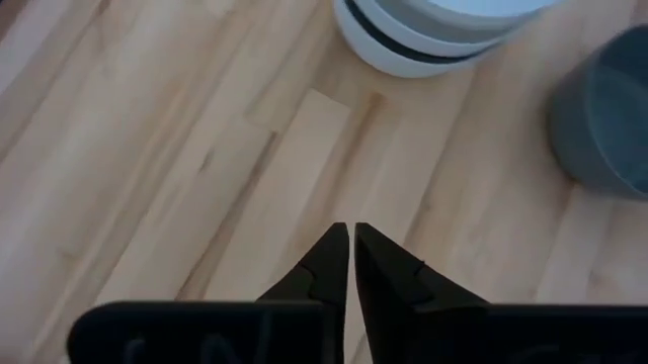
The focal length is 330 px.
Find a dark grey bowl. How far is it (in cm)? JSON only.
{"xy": [599, 99], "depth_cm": 33.3}
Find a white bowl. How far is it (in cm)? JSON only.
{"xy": [435, 38], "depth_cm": 21.6}
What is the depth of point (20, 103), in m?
0.254
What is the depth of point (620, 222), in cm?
32.5
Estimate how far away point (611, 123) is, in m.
0.333
